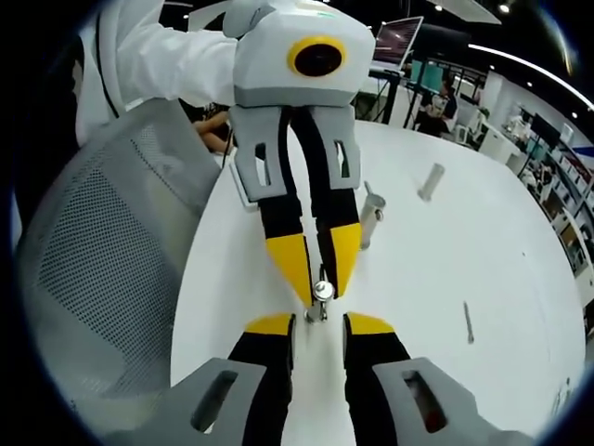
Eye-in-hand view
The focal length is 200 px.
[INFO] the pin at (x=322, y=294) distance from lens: 4.5 in
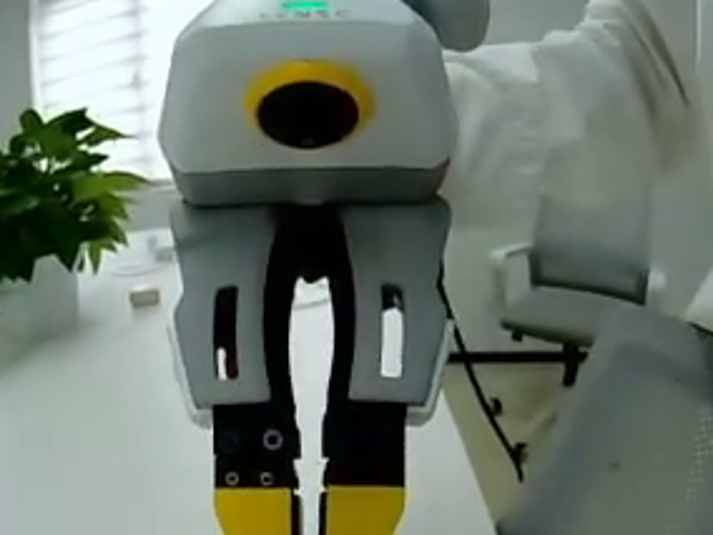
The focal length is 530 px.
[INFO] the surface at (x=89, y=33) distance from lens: 86.0 in
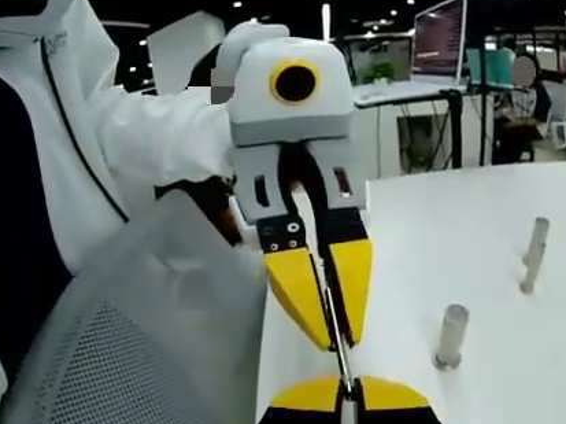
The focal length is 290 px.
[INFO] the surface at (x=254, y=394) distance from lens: 10.1 in
